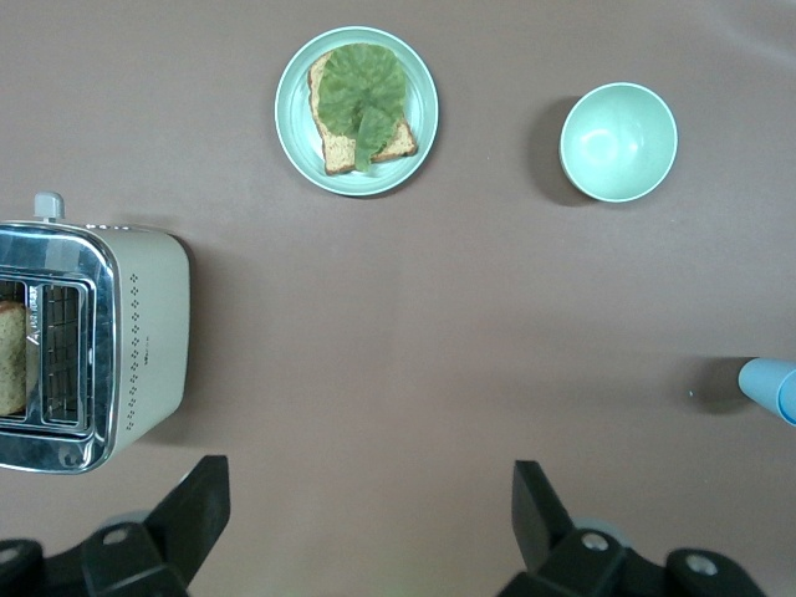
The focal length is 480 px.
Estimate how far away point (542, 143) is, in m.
0.61
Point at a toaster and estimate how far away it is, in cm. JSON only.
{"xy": [95, 297], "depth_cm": 45.7}
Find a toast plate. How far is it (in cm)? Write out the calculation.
Pixel: (296, 131)
Endpoints: (356, 26), (356, 195)
Span in the image = 195 − 26 = 169 px
True span ≈ 20.1 cm
Distance = focal length × true span / span in the image = 480 × 20.1 / 169 = 57.1 cm
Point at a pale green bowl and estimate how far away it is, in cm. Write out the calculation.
Pixel: (617, 149)
Endpoints: (568, 117), (670, 168)
Span in the image = √((670 − 568)² + (168 − 117)²) = 114 px
True span ≈ 13.4 cm
Distance = focal length × true span / span in the image = 480 × 13.4 / 114 = 56.4 cm
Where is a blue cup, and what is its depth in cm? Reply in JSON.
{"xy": [766, 379], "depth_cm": 58.6}
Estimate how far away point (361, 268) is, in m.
0.63
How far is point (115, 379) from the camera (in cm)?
47.2
